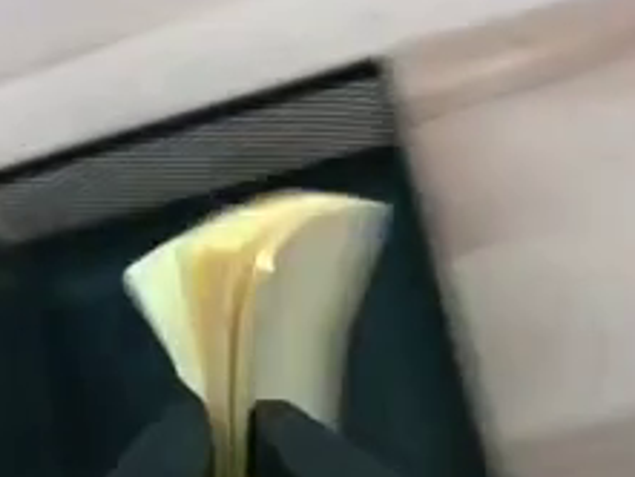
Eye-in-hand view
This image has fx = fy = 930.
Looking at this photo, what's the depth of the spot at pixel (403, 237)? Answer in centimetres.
23.6 centimetres
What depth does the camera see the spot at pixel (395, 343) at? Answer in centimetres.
22.9 centimetres
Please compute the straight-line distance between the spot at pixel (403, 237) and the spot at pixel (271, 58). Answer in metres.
0.063 metres
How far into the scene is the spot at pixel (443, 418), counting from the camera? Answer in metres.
0.222 metres
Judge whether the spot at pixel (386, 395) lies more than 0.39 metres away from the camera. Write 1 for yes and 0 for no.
0
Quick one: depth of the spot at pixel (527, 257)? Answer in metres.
0.232 metres
